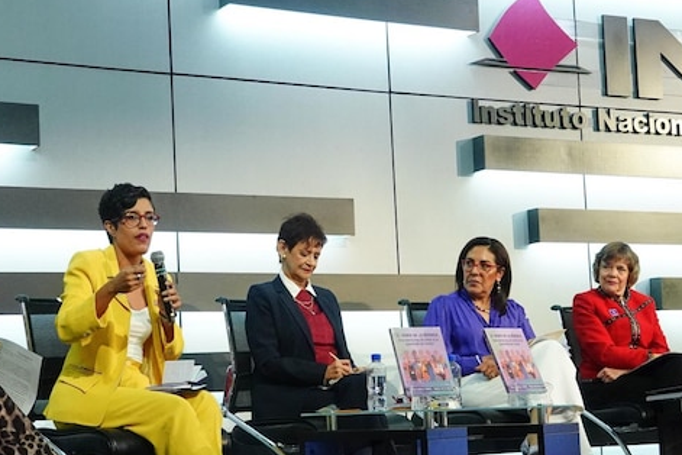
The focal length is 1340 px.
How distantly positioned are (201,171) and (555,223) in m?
1.89

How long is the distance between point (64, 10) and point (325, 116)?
51.8 inches

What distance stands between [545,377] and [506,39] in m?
2.63

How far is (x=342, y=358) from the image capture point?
5010mm

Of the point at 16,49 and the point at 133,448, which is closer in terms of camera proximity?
the point at 133,448

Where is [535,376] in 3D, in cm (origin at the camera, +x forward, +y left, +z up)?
(400, -58, -44)

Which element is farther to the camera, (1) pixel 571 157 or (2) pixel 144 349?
(1) pixel 571 157

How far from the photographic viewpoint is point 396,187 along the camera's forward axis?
644 centimetres

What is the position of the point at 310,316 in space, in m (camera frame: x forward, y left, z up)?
(4.99, 0.11, -0.33)

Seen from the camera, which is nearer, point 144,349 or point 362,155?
point 144,349

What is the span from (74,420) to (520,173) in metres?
3.28

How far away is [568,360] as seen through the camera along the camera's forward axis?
4.80 meters

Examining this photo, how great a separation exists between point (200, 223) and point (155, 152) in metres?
0.37

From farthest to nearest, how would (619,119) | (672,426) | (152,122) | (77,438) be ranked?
(619,119) > (152,122) > (672,426) > (77,438)

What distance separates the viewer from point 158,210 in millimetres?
5756

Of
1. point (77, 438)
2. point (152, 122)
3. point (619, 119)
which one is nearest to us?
point (77, 438)

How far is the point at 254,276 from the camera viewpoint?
19.7 ft

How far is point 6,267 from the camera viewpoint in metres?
5.51

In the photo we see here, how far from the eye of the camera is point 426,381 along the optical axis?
12.5 ft

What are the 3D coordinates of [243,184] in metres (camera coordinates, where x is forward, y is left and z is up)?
(6.07, 0.44, 0.19)

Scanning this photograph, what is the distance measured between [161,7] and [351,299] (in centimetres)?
156

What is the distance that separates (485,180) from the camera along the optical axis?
672cm

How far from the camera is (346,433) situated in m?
3.86
